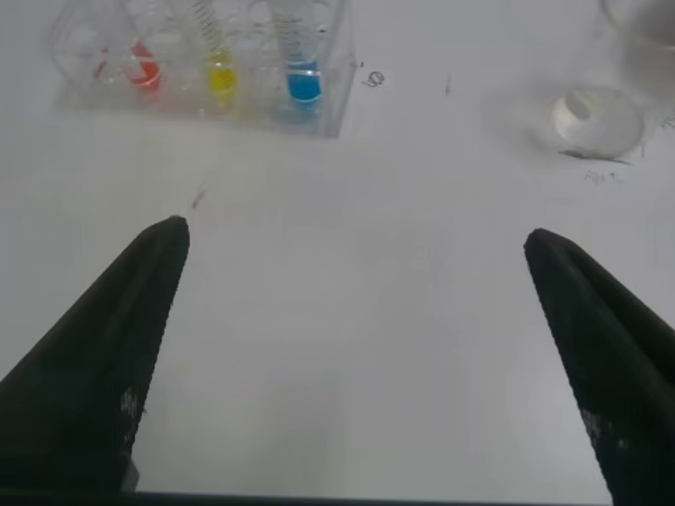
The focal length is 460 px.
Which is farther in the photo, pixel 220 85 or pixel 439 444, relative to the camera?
pixel 220 85

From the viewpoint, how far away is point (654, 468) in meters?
0.073

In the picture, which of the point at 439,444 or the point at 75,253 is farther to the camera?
the point at 75,253

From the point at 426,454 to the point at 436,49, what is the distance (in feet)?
1.090

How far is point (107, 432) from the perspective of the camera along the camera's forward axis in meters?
0.074

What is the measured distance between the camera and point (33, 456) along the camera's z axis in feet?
0.194

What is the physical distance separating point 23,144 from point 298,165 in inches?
10.72

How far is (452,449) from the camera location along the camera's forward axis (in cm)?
28.0

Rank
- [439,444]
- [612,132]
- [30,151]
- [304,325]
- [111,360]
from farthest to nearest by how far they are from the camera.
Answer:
[30,151], [612,132], [304,325], [439,444], [111,360]

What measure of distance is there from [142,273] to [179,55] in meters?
0.360

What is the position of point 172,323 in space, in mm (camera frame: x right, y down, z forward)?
(-121, 52, 329)

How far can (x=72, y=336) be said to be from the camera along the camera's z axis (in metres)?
0.077

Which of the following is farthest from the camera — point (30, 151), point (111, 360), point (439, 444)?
point (30, 151)

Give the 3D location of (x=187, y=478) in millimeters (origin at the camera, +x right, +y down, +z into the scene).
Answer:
(-96, 145, 286)

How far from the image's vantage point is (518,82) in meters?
0.387

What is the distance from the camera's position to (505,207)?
342 mm

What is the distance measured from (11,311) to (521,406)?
0.380 metres

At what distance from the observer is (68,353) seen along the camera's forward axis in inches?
2.93

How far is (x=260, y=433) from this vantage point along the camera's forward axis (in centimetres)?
29.3

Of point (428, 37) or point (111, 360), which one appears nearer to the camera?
point (111, 360)

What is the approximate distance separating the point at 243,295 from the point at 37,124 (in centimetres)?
28.7

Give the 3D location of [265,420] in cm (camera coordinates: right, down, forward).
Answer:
(-4.8, 11.0, 29.6)

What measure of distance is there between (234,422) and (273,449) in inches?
1.25
